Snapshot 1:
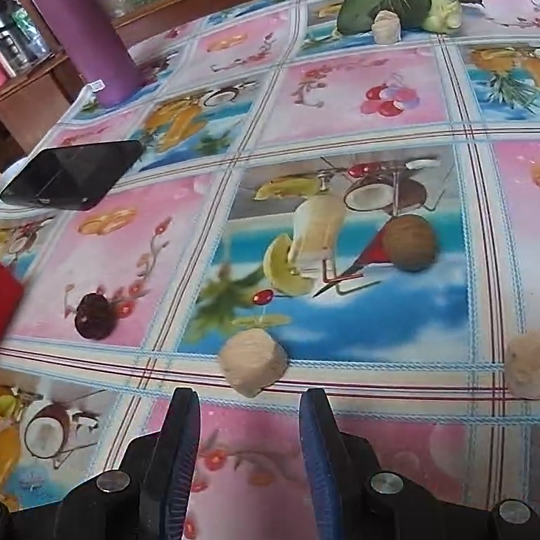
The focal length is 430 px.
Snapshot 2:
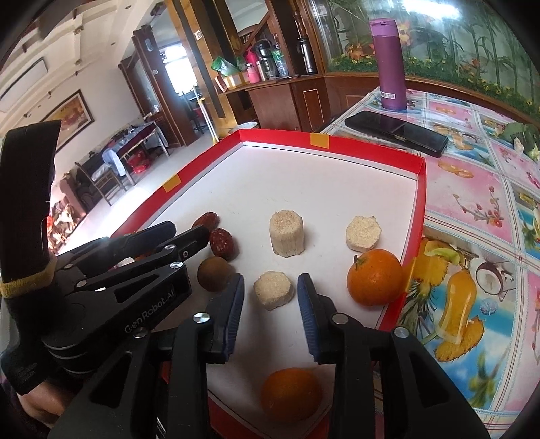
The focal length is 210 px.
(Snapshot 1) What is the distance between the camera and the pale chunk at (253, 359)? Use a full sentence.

The distance between the camera and the pale chunk at (253, 359) comes out to 15.5 cm.

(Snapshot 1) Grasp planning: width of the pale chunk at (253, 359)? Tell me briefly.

The pale chunk at (253, 359) has a width of 2.4 cm.

